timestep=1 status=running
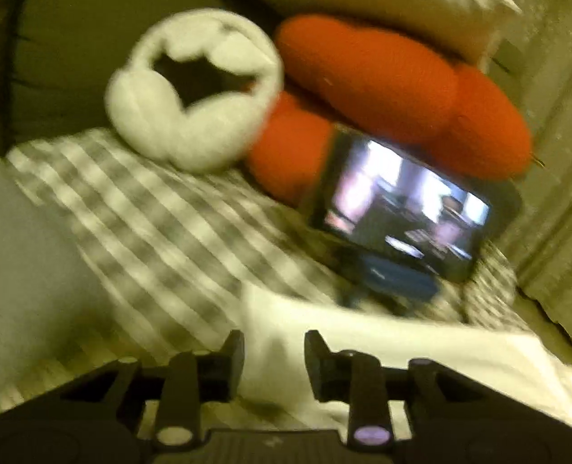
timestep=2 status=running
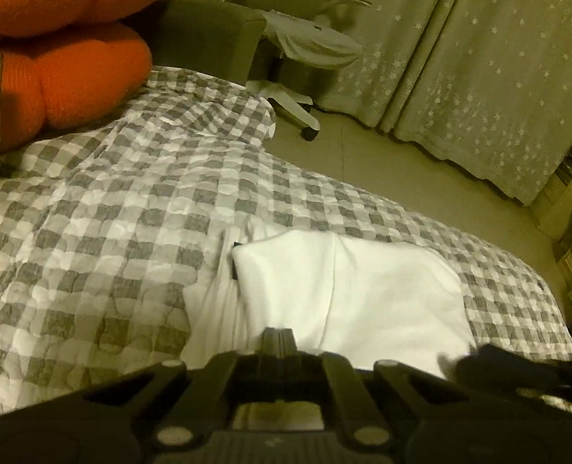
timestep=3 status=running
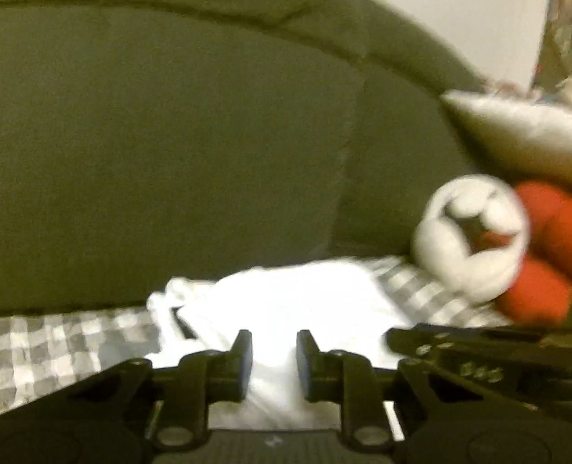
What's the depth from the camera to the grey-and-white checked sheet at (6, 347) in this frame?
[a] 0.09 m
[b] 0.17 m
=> [b] 0.17 m
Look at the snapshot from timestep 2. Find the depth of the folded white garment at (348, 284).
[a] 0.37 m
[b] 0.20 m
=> [b] 0.20 m
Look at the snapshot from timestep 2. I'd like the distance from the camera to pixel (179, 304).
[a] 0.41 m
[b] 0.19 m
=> [b] 0.19 m
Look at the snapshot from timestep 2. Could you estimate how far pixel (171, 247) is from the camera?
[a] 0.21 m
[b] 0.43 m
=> [a] 0.21 m
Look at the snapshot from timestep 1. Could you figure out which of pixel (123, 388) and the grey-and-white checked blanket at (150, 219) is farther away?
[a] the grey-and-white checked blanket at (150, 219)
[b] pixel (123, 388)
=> [a] the grey-and-white checked blanket at (150, 219)
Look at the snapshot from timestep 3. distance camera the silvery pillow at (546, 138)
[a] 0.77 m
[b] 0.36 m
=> [b] 0.36 m
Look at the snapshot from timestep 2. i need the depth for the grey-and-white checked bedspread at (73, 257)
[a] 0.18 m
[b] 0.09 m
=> [a] 0.18 m
